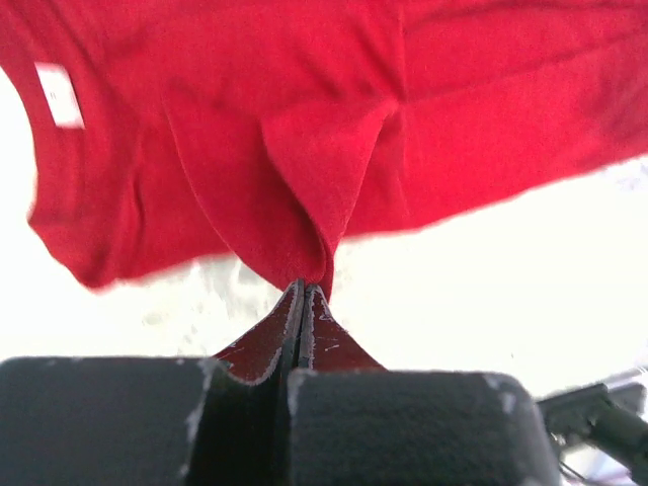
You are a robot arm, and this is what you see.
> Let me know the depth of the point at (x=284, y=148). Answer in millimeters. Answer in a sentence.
The point at (x=284, y=148) has a depth from the camera of 268 mm.
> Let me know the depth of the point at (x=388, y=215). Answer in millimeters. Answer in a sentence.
The point at (x=388, y=215) has a depth from the camera of 333 mm.
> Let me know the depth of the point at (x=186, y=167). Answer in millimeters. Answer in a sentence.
The point at (x=186, y=167) has a depth from the camera of 259 mm.
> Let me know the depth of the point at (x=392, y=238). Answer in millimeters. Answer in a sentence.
The point at (x=392, y=238) has a depth from the camera of 350 mm.
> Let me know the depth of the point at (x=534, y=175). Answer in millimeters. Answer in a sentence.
The point at (x=534, y=175) has a depth from the camera of 393 mm.
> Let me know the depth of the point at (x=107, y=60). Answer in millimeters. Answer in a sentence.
The point at (x=107, y=60) has a depth from the camera of 233 mm.
